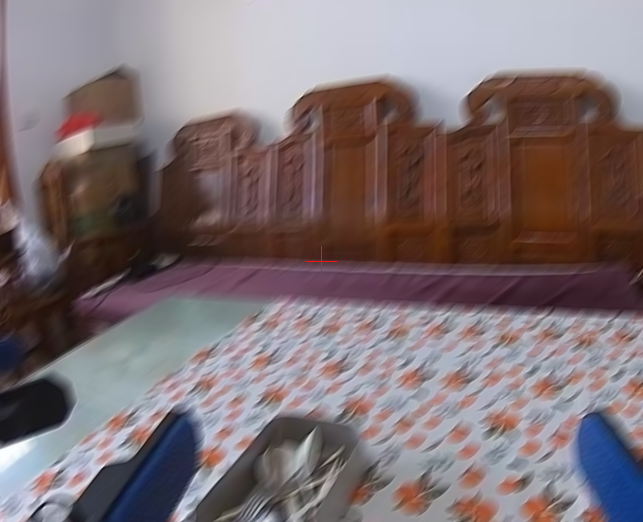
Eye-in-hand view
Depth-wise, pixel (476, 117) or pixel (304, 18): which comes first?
Pixel (476, 117)

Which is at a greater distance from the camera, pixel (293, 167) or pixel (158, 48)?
Pixel (158, 48)

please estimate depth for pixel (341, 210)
Approx. 1.76 m

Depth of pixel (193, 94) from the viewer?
Approx. 2.11 m

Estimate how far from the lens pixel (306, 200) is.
Approx. 1.83 m

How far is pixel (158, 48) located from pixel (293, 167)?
Approx. 1.09 m

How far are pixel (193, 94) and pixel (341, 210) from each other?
Approx. 1.01 m

